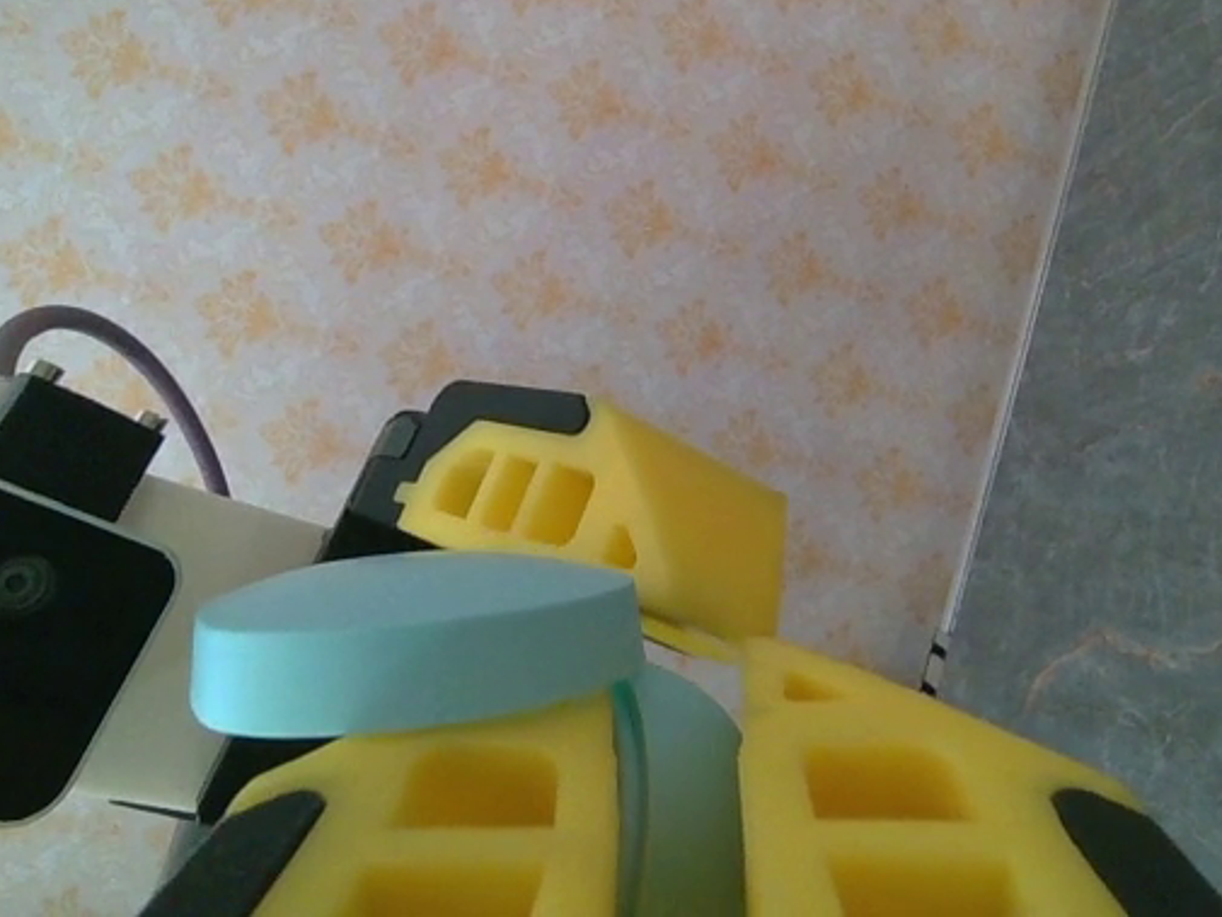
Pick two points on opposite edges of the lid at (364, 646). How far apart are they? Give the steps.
Actual span ≈ 3.7 cm
Edges: (192, 668), (637, 612)
Apparent span = √((637 - 192)² + (668 - 612)²) = 449 px
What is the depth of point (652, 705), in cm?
8.1
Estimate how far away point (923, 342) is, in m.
0.755
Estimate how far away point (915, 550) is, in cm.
76.0
